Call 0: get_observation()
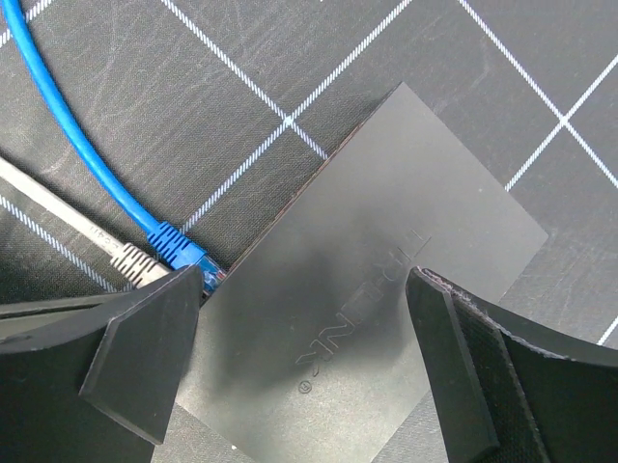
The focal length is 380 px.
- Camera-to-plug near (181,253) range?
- It's roughly 151 mm from the lens.
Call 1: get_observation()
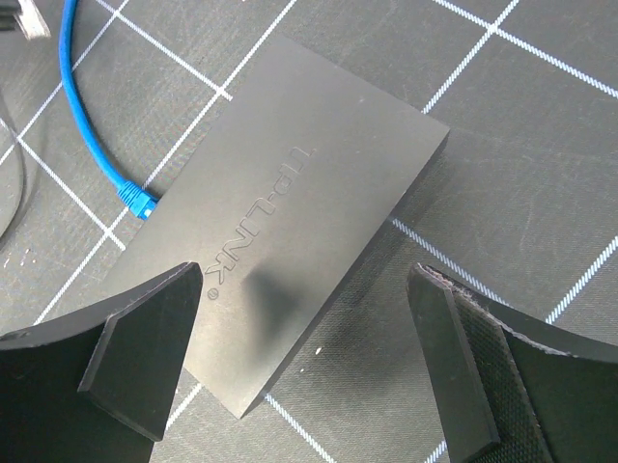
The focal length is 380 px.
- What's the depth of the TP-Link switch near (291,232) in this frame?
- About 172 mm from the camera.
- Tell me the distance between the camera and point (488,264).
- Looks like 174 mm.
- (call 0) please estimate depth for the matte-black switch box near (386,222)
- Approximately 157 mm.
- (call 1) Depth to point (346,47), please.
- About 207 mm.
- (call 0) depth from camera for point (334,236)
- Its depth is about 152 mm.
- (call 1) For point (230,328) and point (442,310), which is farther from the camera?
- Probably point (230,328).
